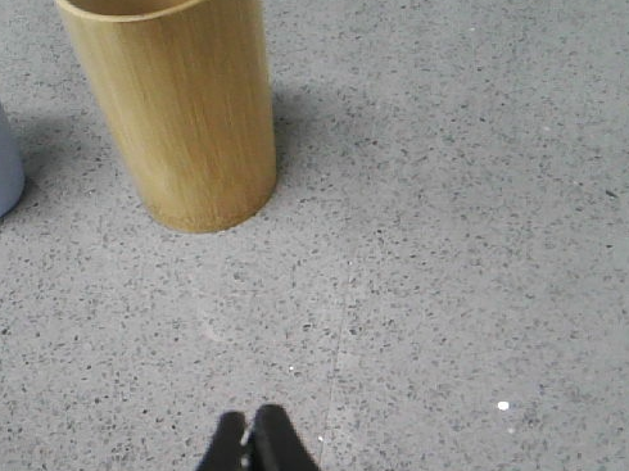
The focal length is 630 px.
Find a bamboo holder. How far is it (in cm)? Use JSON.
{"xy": [173, 60], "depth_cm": 24.0}
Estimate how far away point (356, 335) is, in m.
0.294
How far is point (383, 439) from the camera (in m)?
0.267
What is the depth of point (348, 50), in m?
0.404
